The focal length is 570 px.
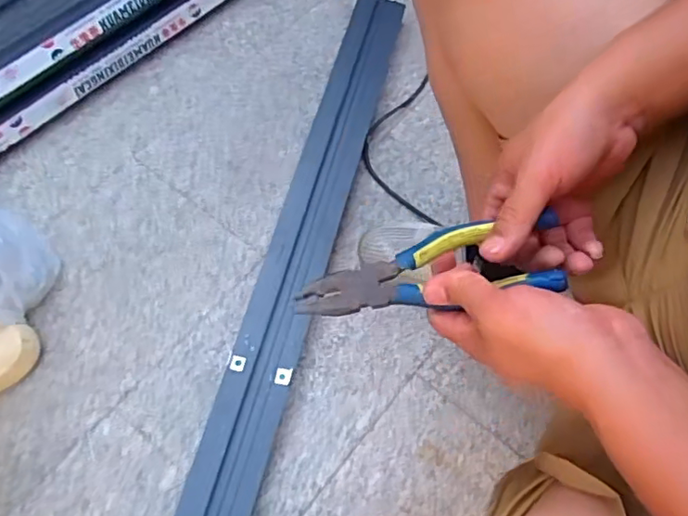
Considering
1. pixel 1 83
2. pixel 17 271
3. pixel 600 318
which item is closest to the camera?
pixel 600 318

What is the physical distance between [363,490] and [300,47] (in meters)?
0.798

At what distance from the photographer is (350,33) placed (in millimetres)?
1033

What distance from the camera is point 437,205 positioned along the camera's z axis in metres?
0.935

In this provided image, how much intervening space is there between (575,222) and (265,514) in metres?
0.587

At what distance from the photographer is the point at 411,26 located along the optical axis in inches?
42.70

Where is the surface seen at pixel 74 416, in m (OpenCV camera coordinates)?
(-0.365, 0.222, 0.867)

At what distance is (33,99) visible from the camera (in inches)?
40.98

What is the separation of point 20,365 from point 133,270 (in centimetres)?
19.1

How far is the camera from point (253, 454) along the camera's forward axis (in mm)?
775

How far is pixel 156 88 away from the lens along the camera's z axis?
1112mm

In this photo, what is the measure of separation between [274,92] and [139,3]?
0.865 ft

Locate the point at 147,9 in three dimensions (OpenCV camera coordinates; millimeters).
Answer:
(-333, -438, 1091)

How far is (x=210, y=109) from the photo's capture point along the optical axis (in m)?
1.073

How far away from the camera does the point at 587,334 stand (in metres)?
0.297

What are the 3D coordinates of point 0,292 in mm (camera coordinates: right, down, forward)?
(-476, 51, 907)

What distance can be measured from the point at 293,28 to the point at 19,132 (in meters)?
0.502

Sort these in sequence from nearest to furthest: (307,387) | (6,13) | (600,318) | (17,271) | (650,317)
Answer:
(600,318), (650,317), (307,387), (17,271), (6,13)

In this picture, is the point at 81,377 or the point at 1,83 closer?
the point at 81,377

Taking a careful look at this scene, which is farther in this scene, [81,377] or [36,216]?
[36,216]

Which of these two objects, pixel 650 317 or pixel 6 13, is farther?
pixel 6 13

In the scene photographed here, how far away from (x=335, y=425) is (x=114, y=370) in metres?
0.331

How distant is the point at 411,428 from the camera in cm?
79.0
